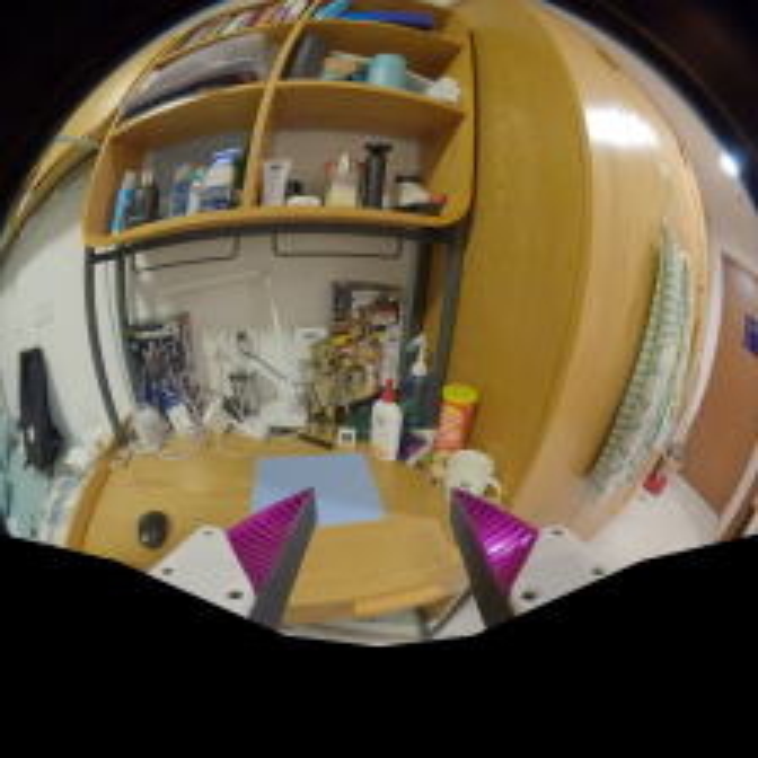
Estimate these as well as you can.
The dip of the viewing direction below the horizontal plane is 26°.
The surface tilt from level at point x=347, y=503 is 0°.
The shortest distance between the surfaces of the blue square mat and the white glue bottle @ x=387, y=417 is 3.2 centimeters.
